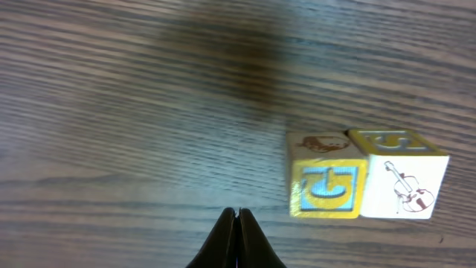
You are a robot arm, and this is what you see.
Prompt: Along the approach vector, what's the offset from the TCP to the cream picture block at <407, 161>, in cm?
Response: 0.9

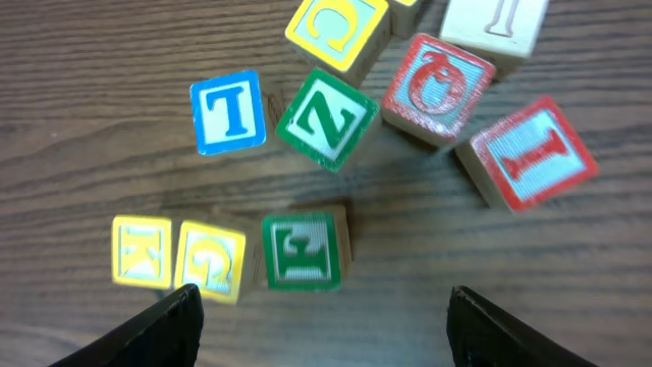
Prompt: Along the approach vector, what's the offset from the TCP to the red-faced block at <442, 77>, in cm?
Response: 4.8

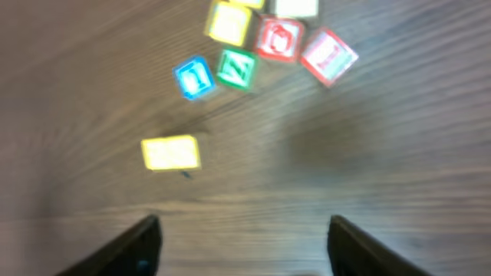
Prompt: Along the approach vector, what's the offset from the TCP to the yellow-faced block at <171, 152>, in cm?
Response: 13.9

